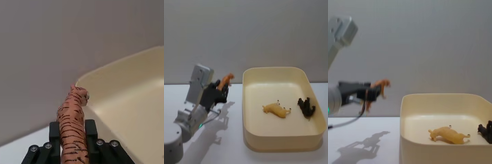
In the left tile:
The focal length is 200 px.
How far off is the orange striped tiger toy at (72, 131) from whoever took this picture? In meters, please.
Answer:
approximately 0.162 m
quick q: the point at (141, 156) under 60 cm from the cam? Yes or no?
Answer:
yes
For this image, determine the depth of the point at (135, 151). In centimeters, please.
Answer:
approximately 30.1 cm
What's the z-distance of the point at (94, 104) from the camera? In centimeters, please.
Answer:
approximately 38.3 cm
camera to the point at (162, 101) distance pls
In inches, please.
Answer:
approximately 15.7 in
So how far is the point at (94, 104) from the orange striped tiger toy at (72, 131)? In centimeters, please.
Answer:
approximately 22.3 cm
